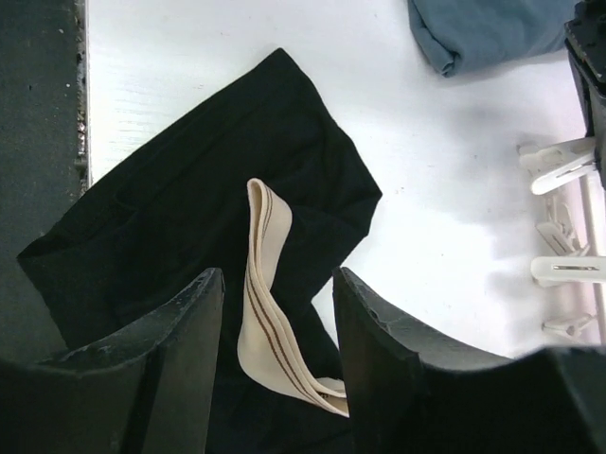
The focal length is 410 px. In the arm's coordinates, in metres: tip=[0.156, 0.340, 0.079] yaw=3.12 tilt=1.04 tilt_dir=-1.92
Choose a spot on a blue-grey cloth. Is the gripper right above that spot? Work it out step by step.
Blue-grey cloth: pixel (473, 33)
Where the gripper would land: (215, 269)
Gap right in the image ≈ 0.168 m
Gap up in the image ≈ 0.156 m
Image right, in the arm's axes = (cos(yaw), sin(yaw)) = (cos(3.12), sin(3.12)) = (-1.000, 0.022)
Image up, in the arm's axes = (-sin(yaw), cos(yaw)) = (-0.022, -1.000)
Move = gap right * image right + gap up * image up = 0.168 * (-1.000, 0.022) + 0.156 * (-0.022, -1.000) = (-0.171, -0.152) m
Goal = tip + move = (0.156, 0.340) + (-0.171, -0.152) = (-0.015, 0.188) m
Distance to move = sqrt((-0.171)^2 + (-0.152)^2) = 0.229 m
Lined up (within 0.02 m)? 0.229 >= 0.02, so no
